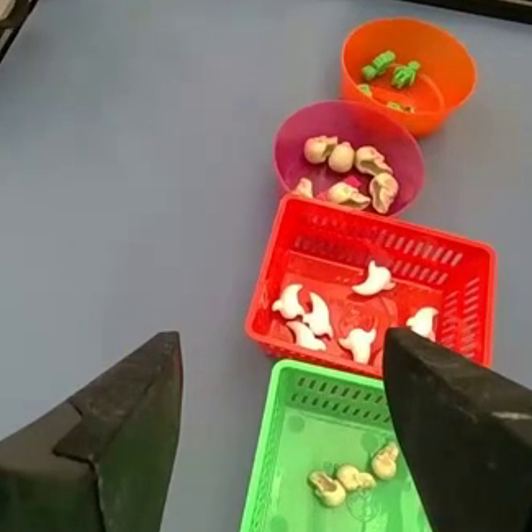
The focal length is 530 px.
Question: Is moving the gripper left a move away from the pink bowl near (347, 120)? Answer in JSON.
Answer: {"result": true}

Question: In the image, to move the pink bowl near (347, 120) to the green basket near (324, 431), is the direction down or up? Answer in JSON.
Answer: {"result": "down"}

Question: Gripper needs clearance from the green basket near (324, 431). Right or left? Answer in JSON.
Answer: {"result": "left"}

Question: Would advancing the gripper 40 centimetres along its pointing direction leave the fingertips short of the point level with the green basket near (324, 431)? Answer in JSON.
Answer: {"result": false}

